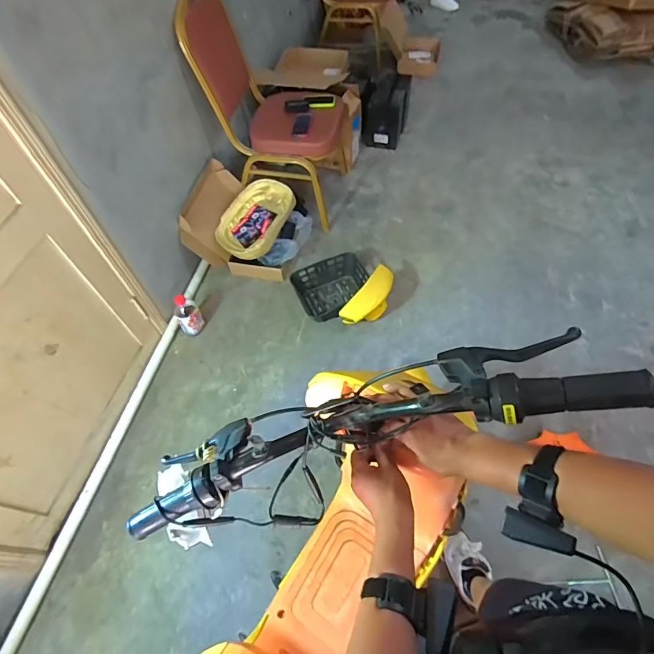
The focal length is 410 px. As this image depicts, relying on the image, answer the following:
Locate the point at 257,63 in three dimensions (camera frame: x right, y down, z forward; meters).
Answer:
(-0.375, -1.431, 2.202)

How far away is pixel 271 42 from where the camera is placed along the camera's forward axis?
2276 millimetres

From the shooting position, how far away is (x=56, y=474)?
4.080 feet

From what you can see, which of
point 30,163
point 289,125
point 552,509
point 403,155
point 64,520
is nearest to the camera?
point 552,509

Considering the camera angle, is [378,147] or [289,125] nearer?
[289,125]

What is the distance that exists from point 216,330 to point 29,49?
1.031 metres

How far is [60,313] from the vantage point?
1.178 m

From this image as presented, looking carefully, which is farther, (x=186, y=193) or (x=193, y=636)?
(x=186, y=193)

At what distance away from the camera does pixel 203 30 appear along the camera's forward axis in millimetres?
1554

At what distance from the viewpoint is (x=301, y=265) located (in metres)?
2.030

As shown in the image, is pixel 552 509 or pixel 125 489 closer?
pixel 552 509

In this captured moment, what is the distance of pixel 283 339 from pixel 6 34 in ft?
3.834

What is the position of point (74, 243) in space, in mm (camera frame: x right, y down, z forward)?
(-734, -242, 1179)

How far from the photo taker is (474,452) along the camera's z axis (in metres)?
0.498

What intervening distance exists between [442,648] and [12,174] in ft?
4.113

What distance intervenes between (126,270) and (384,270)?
985mm

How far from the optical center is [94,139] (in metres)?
1.179

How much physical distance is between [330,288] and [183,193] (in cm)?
71.9

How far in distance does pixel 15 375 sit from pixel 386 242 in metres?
1.470

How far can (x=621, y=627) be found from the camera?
1.248 ft

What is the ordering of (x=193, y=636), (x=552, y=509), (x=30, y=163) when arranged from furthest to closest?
(x=193, y=636), (x=30, y=163), (x=552, y=509)

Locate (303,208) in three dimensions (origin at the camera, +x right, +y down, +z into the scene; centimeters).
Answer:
(-11.6, -58.9, 201.2)

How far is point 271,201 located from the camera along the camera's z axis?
1796mm
